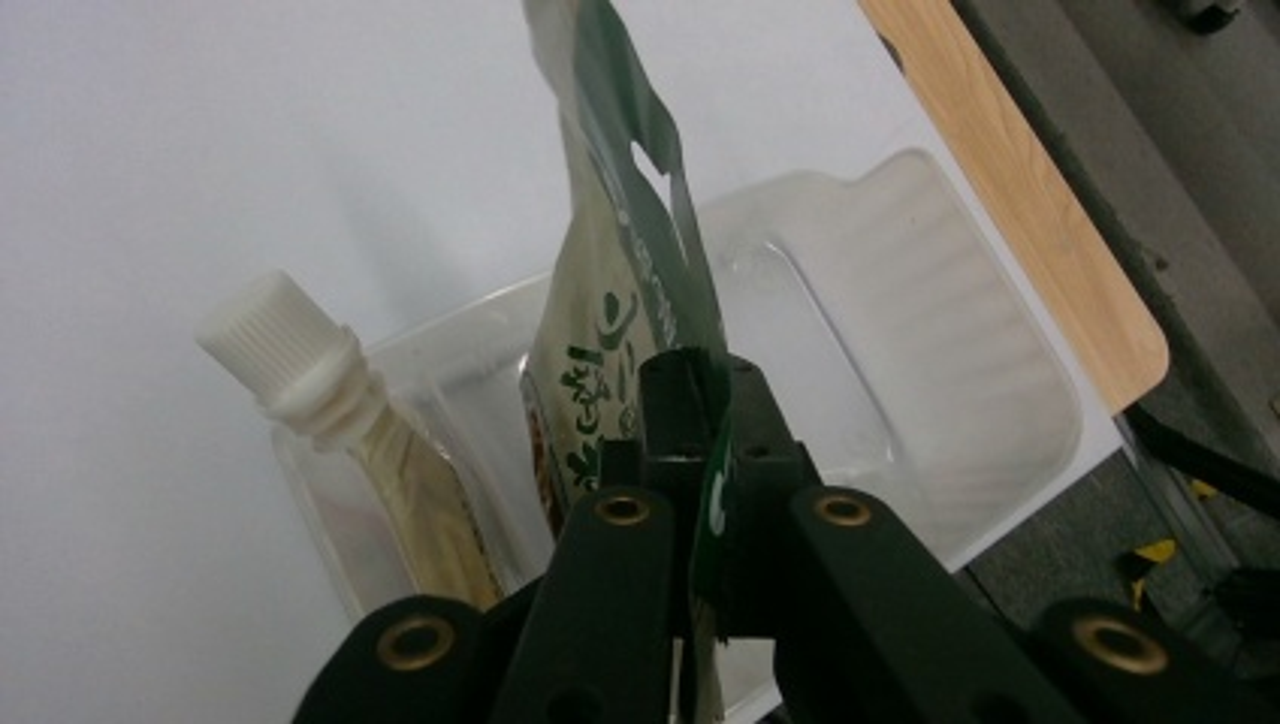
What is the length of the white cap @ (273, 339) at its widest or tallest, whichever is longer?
It's about 28 mm long.

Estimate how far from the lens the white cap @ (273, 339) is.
Looks like 100 mm.

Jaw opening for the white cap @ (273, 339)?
17 mm

